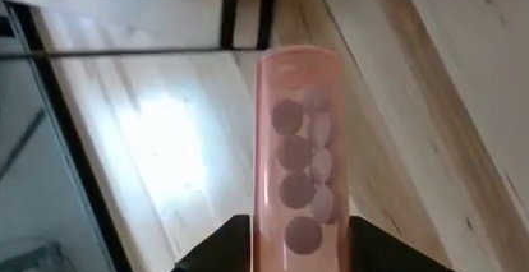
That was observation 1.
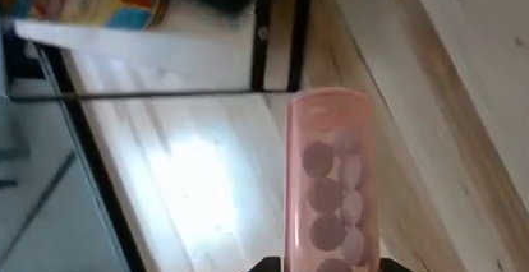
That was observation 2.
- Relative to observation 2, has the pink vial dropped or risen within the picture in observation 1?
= risen
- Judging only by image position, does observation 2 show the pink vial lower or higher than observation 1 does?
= lower
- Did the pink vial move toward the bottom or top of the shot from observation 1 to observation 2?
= bottom
